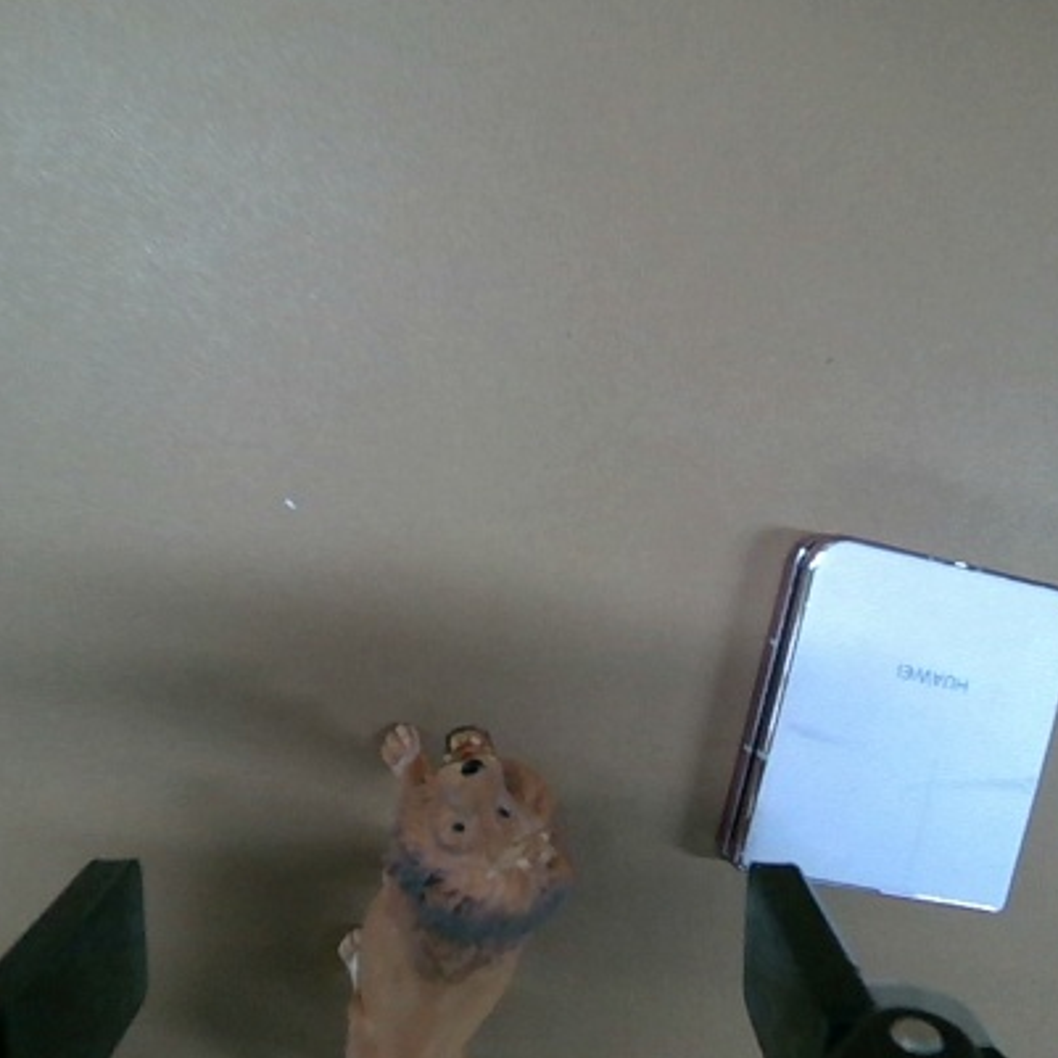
<question>With pixel columns counted from the left edge, is the phone's column minus the centre column negative or positive?</question>
<answer>Positive</answer>
<question>In a 1x2 grid whose cells are indexed by increasing x, which cell contains the phone, column 0 or column 1?</question>
<answer>Column 1</answer>
